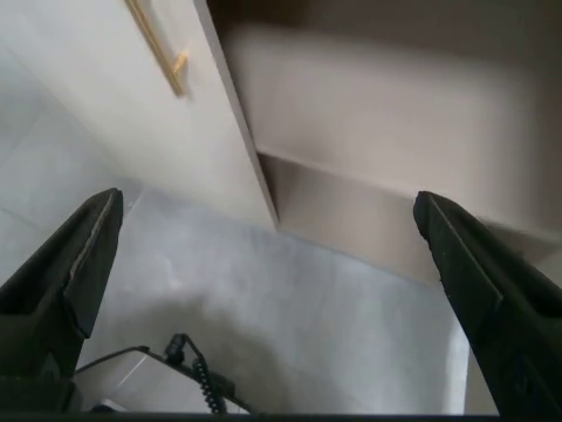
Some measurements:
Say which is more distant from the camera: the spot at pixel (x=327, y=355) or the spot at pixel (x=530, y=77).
the spot at pixel (x=327, y=355)
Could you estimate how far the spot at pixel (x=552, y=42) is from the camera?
about 56.8 cm
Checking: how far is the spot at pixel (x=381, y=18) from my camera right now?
about 63.0 cm
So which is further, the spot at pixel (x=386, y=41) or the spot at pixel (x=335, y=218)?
the spot at pixel (x=335, y=218)
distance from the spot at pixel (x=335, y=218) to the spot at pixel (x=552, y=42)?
about 42.3 cm
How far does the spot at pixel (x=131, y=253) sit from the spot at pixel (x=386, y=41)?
about 73.8 cm
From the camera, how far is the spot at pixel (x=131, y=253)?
about 94.0 cm
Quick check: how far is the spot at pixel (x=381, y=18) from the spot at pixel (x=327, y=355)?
about 63.3 cm
